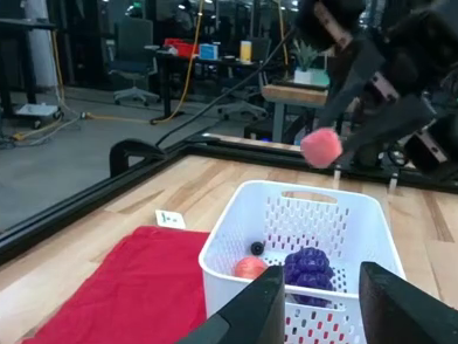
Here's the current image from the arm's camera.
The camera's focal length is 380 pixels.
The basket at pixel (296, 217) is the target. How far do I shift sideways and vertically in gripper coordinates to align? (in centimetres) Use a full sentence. The alignment correction needed for the basket at pixel (296, 217) in gripper coordinates is 0.1 centimetres to the right and 10.3 centimetres down.
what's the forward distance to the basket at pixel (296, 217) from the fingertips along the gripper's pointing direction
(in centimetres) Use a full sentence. Counting only the direction the gripper points, the basket at pixel (296, 217) is ahead of the jaw tips by 33.2 centimetres.
